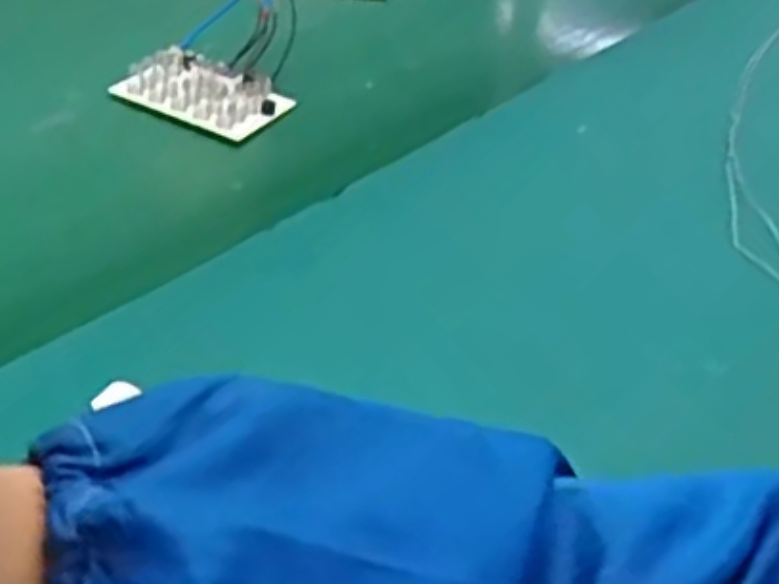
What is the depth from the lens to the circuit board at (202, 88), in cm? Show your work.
Edges: (108, 88), (295, 105)
Real size across the line of sight: about 15.1 cm
Apparent size = sqrt((295 - 108)^2 + (105 - 88)^2) = 188 px
Focal length: about 1120 px
Depth = focal length * real size / apparent size = 1120 * 15.1 / 188 = 90.0 cm
